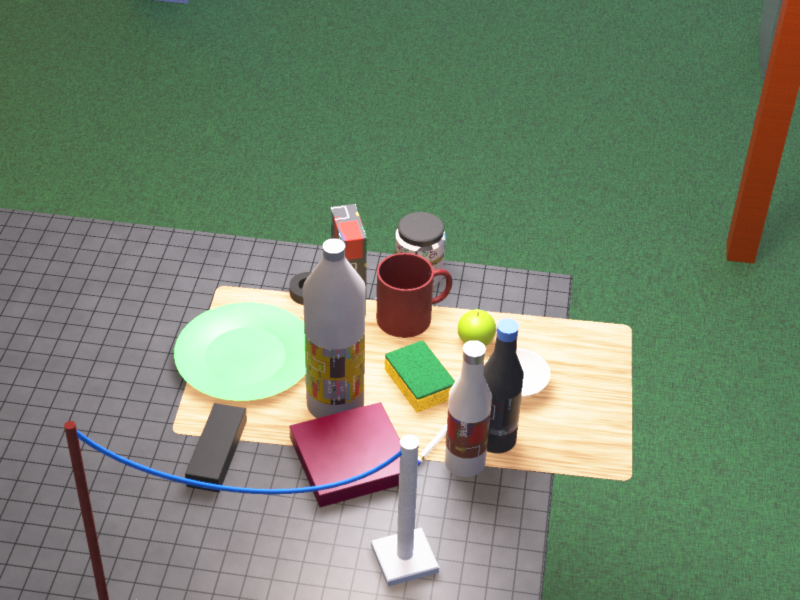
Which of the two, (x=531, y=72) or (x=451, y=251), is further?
(x=531, y=72)

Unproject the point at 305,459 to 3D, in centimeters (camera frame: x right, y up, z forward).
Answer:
(-13.5, -22.8, 205.5)

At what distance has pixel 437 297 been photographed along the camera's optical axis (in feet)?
7.59

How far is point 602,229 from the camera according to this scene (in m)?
3.60

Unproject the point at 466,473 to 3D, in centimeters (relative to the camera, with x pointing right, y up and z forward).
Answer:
(9.6, -25.0, 207.0)

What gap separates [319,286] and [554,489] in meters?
1.16

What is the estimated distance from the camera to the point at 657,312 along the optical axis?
133.04 inches

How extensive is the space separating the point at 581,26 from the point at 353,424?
248.4 cm

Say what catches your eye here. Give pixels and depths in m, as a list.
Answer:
- mug [411, 303]: 2.235 m

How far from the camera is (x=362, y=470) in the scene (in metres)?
2.04

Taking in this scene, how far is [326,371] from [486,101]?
2.06 m

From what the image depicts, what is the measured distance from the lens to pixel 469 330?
7.331 feet

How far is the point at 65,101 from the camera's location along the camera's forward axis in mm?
3950

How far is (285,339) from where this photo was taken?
226.6 cm

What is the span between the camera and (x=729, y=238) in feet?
11.53

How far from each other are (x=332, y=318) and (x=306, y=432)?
0.20 metres

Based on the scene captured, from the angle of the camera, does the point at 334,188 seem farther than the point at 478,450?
Yes

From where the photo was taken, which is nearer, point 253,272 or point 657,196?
point 253,272
